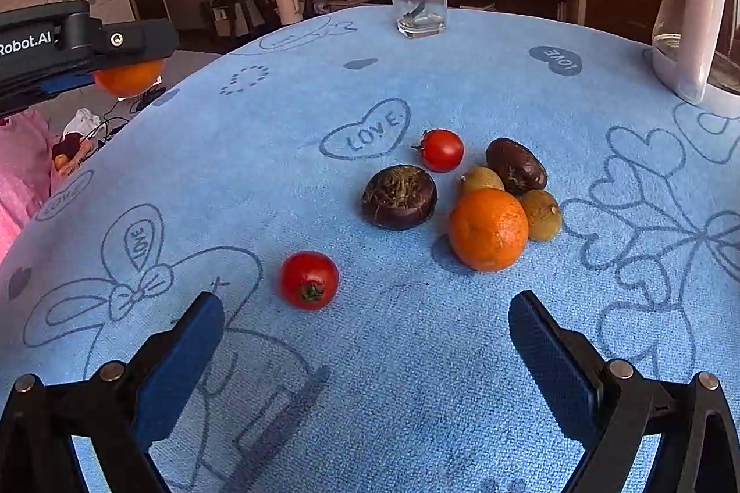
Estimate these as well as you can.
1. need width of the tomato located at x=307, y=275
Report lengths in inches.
I'd estimate 1.1 in.
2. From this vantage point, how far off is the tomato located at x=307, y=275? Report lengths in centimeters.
Roughly 15.7 cm.
